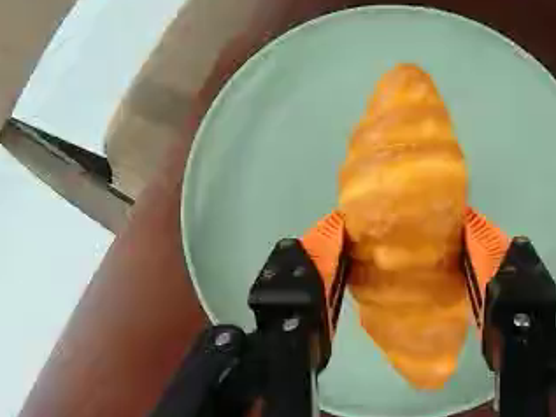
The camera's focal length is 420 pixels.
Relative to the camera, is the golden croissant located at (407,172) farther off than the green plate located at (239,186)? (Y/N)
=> N
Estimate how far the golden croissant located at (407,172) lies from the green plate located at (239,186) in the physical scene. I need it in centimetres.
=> about 14.5 centimetres
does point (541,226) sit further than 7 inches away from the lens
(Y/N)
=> Y
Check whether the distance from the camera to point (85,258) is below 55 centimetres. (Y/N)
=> N
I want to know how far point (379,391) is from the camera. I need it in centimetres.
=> about 23.9 centimetres
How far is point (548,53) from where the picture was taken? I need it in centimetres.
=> about 25.5 centimetres
